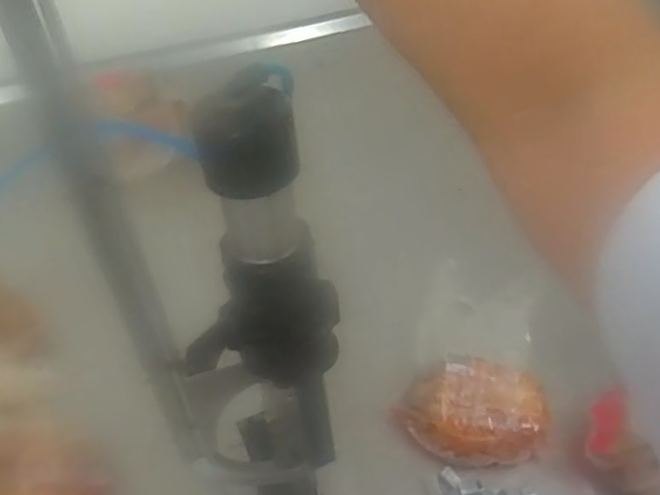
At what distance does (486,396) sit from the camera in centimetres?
74.7

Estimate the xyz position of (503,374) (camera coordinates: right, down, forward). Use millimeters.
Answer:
(206, 150, 753)

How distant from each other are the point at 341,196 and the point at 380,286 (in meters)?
0.15

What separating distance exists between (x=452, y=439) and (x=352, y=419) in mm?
121

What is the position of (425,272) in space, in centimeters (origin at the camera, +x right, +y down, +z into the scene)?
(14.2, 3.7, 95.2)

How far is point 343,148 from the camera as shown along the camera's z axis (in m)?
0.96

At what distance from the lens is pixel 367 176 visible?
966mm

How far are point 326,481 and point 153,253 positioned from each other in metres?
0.32

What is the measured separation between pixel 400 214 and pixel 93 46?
532 millimetres

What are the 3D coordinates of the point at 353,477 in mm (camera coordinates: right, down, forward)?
(27, 265, 733)

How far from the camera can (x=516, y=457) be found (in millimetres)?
741

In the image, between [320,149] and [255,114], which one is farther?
[320,149]

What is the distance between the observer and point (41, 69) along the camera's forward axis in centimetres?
34.0

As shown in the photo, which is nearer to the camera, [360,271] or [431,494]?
[431,494]

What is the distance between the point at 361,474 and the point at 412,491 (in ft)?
0.21

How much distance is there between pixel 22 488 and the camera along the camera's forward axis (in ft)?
2.23

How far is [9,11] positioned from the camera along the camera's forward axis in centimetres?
31.7

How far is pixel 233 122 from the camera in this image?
0.37 metres

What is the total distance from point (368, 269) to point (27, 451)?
0.52m

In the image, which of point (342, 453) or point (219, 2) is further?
point (342, 453)

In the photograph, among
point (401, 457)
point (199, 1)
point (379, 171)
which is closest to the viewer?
point (199, 1)

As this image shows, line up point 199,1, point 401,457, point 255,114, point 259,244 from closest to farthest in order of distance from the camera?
point 255,114, point 259,244, point 199,1, point 401,457

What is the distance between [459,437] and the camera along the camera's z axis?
74.1cm
